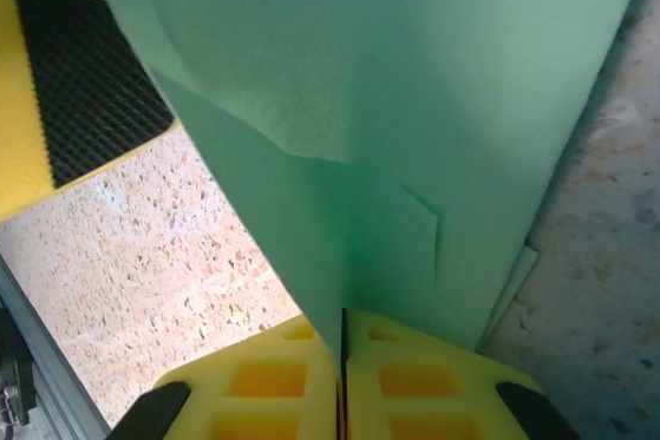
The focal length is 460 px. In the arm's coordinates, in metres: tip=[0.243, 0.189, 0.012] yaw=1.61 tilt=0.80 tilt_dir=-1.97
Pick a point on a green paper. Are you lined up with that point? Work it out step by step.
Green paper: at (373, 47)
Spot straight below the gripper: (365, 320)
Error right in the picture ≈ 0.011 m
Error up in the picture ≈ 0.055 m
Picture right, in the arm's axes = (cos(yaw), sin(yaw)) = (cos(1.61), sin(1.61)) = (-0.039, 0.999)
Picture up, in the arm's axes = (-sin(yaw), cos(yaw)) = (-0.999, -0.039)
Move = error right × picture right + error up × picture up = 0.011 × (-0.039, 0.999) + 0.055 × (-0.999, -0.039) = (-0.055, 0.009) m
New position = tip + move = (0.243, 0.189) + (-0.055, 0.009) = (0.188, 0.198) m
Distance to move = √((-0.055)² + 0.009²) = 0.056 m
Lined up (within 0.02 m)? 0.056 ≥ 0.02, so no
